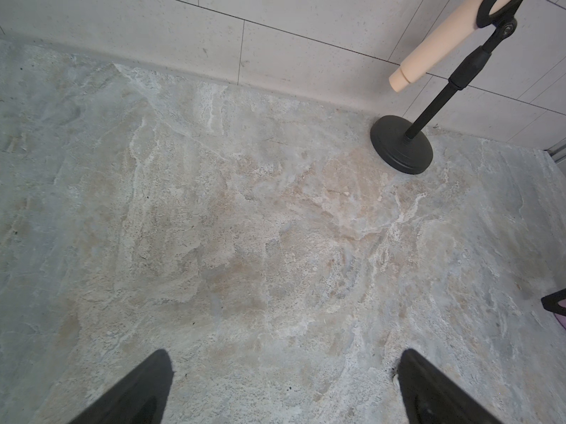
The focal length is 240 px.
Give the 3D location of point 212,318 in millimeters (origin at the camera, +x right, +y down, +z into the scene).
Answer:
(-65, 94, 217)

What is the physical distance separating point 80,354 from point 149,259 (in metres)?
0.08

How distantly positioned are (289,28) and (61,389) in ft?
1.48

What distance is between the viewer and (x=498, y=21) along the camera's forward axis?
10.69 inches

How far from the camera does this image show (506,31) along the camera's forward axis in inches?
10.86

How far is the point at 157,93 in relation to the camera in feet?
1.09

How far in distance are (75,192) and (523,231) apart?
2.134ft

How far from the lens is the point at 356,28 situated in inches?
14.39

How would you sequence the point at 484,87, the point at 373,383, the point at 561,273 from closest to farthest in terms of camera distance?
the point at 373,383
the point at 561,273
the point at 484,87

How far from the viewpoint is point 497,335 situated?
0.962 ft

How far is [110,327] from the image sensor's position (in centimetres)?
19.4

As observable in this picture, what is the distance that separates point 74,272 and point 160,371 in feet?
0.61

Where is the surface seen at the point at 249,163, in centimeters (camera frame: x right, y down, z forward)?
(-4.5, -5.9, 31.7)

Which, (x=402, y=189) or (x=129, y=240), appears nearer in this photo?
(x=129, y=240)

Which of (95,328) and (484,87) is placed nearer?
(95,328)

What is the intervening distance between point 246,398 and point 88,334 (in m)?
0.14

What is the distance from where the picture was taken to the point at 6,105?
0.27 meters

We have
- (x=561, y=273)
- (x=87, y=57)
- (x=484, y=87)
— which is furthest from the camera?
(x=484, y=87)

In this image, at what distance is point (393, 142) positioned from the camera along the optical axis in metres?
0.40

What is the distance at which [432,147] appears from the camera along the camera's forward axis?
1.484 feet

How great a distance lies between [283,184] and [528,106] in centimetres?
57.1

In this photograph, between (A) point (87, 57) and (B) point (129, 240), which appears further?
(A) point (87, 57)

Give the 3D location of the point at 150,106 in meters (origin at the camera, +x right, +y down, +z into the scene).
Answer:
(-0.173, -0.128, 0.318)
